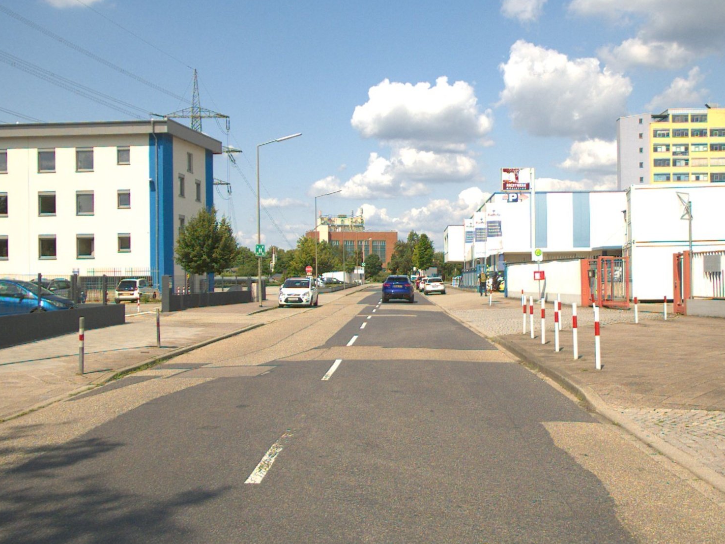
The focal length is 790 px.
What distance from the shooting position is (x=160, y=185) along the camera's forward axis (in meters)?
58.5

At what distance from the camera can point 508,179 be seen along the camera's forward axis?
43.5 m

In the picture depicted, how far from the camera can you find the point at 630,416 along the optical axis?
915 centimetres

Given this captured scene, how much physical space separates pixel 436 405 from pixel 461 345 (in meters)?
9.43

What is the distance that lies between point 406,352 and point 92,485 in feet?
37.3

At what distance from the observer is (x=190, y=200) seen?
210 feet

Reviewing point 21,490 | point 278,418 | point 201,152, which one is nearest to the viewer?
point 21,490

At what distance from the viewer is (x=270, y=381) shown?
41.8ft

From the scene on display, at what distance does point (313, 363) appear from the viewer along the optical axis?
1554 centimetres

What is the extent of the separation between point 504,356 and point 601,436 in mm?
8653

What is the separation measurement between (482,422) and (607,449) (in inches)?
67.2

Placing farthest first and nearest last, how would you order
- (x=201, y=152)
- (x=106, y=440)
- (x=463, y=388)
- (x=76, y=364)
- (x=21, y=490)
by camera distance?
(x=201, y=152)
(x=76, y=364)
(x=463, y=388)
(x=106, y=440)
(x=21, y=490)

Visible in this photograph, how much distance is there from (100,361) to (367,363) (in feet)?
17.4

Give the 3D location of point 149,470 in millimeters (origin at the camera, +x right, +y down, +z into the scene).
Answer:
(-1788, 1598, 6820)

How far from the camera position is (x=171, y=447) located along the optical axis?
7.74 metres

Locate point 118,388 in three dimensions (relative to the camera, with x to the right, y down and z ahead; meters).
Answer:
(-3.87, 1.77, 12.90)

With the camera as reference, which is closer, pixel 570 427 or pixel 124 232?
pixel 570 427

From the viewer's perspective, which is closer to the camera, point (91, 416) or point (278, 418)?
point (278, 418)

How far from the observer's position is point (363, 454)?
7322 mm

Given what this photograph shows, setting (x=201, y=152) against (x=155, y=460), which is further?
(x=201, y=152)

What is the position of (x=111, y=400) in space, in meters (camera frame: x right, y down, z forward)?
(-3.51, 1.72, 11.37)

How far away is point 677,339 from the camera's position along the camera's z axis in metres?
17.6

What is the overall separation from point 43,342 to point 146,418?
10.9 m
